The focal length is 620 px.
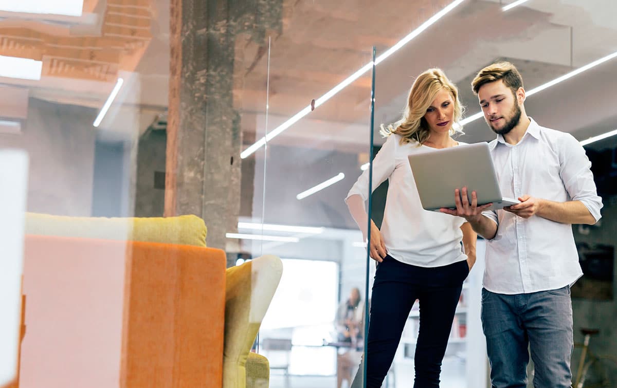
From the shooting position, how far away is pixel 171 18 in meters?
3.56

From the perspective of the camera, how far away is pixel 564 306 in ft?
6.04

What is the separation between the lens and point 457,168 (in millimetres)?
1843

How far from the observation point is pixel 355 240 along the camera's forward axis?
1966 millimetres

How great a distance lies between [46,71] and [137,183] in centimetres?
54

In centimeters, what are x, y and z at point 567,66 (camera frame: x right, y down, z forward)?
(213, -104, 509)

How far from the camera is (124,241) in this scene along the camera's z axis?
161 cm

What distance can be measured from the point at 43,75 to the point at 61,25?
2.00 feet

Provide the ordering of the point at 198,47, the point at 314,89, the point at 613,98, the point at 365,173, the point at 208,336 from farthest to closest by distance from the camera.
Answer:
the point at 613,98
the point at 198,47
the point at 314,89
the point at 365,173
the point at 208,336

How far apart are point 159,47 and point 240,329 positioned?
7.43 feet

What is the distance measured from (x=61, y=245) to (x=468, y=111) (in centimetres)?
480

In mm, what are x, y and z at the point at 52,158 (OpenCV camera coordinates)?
(-868, -122, 2107)

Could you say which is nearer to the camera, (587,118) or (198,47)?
(198,47)

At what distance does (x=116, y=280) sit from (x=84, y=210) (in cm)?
64

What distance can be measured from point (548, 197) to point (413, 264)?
472mm

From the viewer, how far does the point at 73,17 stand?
2.92 metres

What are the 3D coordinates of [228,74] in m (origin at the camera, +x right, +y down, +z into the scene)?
(-0.44, -0.65, 3.41)

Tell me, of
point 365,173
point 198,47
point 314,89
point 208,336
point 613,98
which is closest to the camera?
point 208,336

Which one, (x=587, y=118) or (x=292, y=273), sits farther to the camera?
(x=587, y=118)

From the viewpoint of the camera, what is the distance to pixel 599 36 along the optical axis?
15.9 feet

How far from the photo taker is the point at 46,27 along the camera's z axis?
2578 mm

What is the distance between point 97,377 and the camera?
1.48m

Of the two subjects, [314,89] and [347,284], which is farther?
[314,89]
